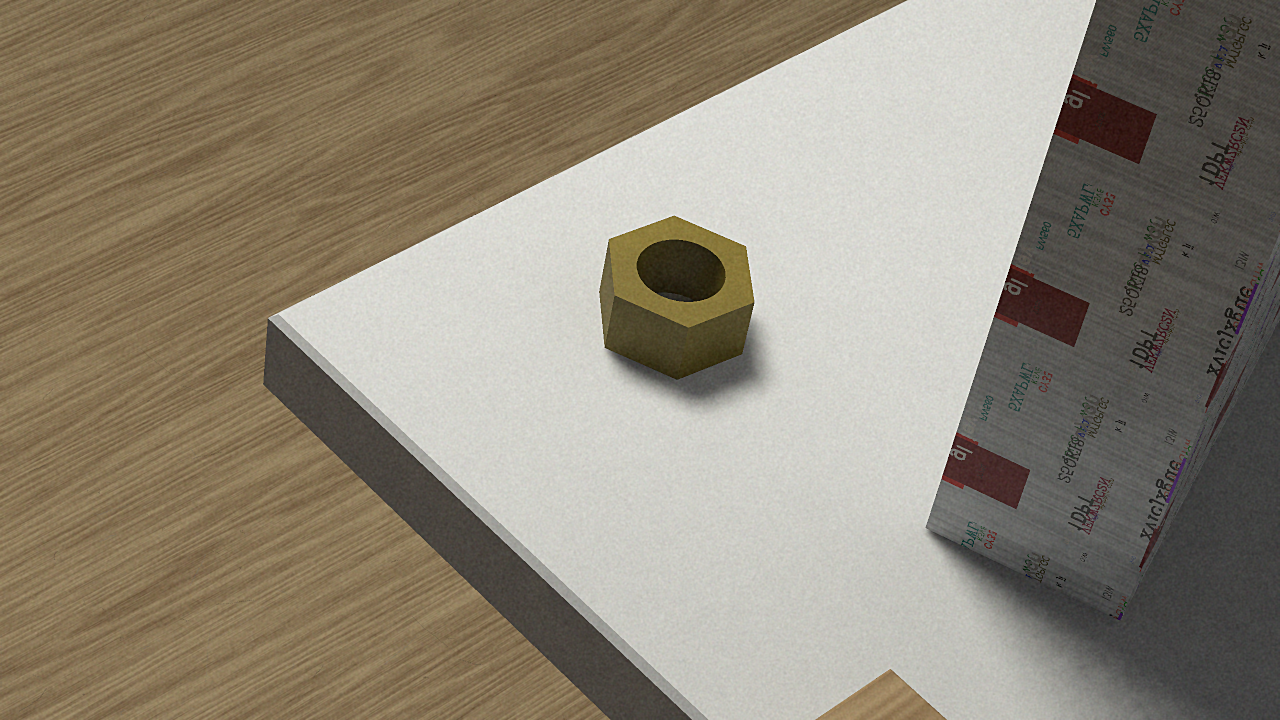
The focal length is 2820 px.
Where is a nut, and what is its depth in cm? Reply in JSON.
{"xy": [666, 321], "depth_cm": 75.5}
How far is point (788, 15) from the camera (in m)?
2.003
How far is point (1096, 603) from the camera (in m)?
0.728
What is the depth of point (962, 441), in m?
0.716
